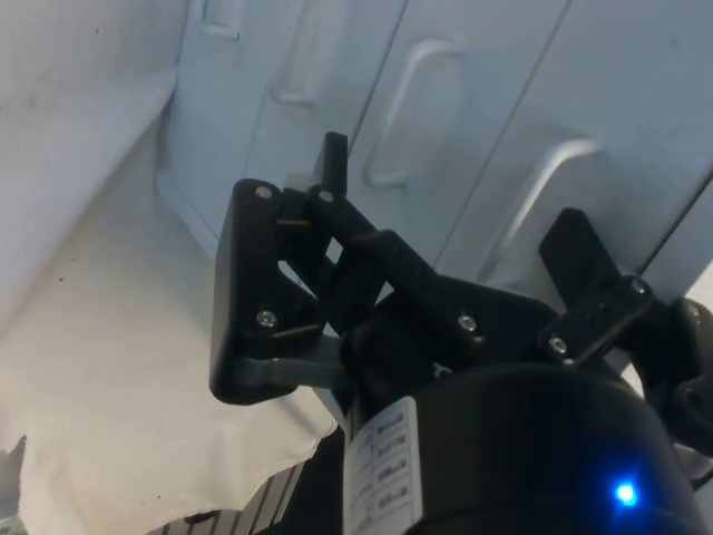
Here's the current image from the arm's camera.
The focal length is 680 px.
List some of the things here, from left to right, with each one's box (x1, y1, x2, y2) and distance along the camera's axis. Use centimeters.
white cloth: [0, 134, 334, 535], 60.5 cm
white cloth: [0, 0, 188, 329], 41.6 cm

